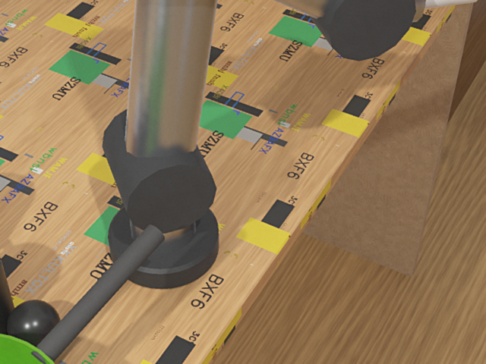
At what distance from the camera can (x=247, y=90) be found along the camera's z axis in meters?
1.299

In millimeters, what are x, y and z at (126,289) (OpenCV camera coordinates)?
(-134, 124, 1041)

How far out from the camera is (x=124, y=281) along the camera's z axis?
0.892 m

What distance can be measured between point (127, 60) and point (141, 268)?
1.432 ft

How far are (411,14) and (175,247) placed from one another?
14.46 inches

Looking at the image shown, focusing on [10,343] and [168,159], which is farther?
[168,159]

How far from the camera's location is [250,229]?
1.108 meters

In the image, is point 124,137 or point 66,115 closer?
point 124,137

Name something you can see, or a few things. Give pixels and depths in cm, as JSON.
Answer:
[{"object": "ball", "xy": [32, 321], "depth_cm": 94.2}]

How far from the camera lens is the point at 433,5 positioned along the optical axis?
975 millimetres

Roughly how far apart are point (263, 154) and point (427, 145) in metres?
0.679

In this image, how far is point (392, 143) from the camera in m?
1.835

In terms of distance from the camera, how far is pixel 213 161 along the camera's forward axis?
3.918 feet

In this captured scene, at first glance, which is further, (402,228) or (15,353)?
(402,228)

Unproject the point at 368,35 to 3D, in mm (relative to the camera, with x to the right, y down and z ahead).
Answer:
(131, -153, 943)

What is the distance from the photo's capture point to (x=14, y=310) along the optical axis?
3.142 feet

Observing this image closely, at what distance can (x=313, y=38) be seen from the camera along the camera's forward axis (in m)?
1.391

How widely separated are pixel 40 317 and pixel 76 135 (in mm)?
350
